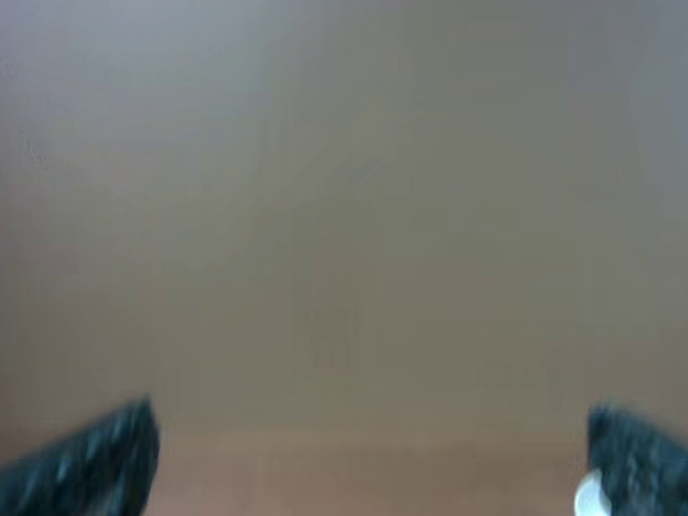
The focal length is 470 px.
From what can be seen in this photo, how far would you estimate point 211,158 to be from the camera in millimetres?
613

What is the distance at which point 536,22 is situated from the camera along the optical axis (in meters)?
0.582

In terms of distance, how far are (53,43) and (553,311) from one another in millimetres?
733

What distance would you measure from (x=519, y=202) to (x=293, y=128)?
0.316 meters

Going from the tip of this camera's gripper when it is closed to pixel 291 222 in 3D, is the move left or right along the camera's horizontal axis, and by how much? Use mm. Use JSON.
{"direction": "left", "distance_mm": 75}

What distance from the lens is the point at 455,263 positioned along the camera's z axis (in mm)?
623

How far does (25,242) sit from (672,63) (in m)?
0.883

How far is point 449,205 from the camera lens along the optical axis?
24.16 inches

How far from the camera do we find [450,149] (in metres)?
0.605

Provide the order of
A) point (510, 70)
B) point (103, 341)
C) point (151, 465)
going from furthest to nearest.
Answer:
point (103, 341) → point (510, 70) → point (151, 465)

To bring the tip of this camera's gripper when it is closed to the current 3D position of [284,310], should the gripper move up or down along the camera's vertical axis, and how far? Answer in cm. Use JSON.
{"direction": "down", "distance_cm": 3.6}

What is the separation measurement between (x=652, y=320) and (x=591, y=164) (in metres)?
0.243

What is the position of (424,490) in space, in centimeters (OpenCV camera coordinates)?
(10.0, 28.6, 56.0)

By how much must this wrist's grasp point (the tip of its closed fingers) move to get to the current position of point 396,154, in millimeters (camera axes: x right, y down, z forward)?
(62, -170, 513)

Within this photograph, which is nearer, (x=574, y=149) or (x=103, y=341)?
(x=574, y=149)

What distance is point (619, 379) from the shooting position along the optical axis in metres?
0.636

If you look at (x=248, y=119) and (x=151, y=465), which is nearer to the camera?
(x=151, y=465)

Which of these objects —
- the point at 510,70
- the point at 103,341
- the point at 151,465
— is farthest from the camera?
the point at 103,341

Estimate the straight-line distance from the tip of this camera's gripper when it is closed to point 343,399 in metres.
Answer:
0.577

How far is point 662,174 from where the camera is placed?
0.600 metres

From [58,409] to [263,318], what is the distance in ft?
0.996

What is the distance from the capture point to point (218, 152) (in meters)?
0.612

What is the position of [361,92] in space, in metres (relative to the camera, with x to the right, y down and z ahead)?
(0.024, -0.213, 0.600)

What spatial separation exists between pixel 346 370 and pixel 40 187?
0.459 meters

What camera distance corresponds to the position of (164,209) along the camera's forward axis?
62.3 cm

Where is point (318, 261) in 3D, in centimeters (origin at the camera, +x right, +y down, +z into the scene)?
(-3.2, 0.5, 62.7)

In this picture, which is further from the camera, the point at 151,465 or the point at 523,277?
the point at 523,277
